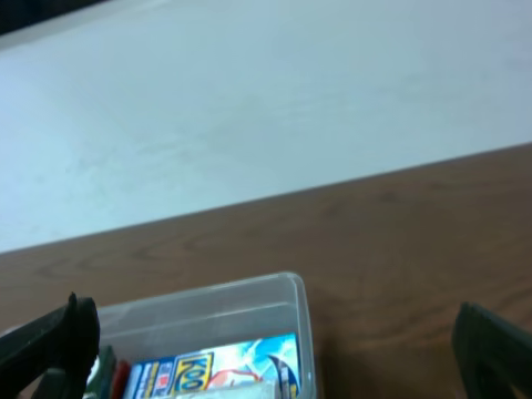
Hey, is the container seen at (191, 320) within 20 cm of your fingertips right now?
No.
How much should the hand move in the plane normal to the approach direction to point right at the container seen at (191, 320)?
Left: 8.3 cm / down: 18.2 cm.
